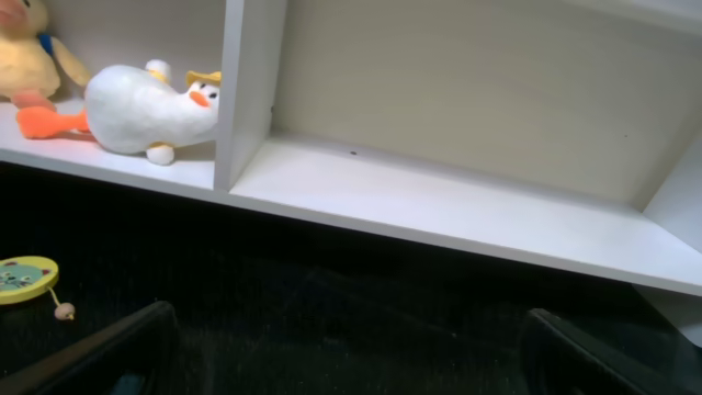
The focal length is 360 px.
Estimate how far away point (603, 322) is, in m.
0.42
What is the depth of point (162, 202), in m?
0.45
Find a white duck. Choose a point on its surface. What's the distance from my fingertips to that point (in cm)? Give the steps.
Where the fingertips would meet: at (350, 311), depth ≈ 9.9 cm
White duck: at (143, 119), depth ≈ 28.6 cm
Ahead = object depth − fingertip depth = 28.6 − 9.9 = 18.7 cm
Right of the fingertips ≈ -16.5 cm
Down from the fingertips ≈ -9.6 cm
Distance = √(ahead² + right² + down²) = √(18.7² + (-16.5)² + (-9.6)²) = 26.7 cm
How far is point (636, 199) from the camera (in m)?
0.52
